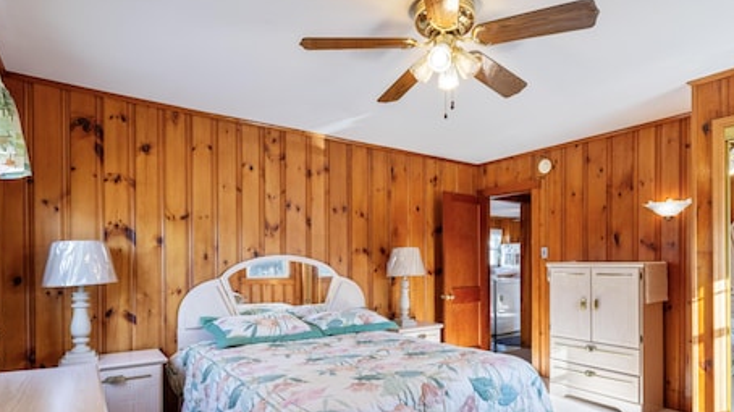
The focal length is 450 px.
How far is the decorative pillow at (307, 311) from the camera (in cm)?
383.4
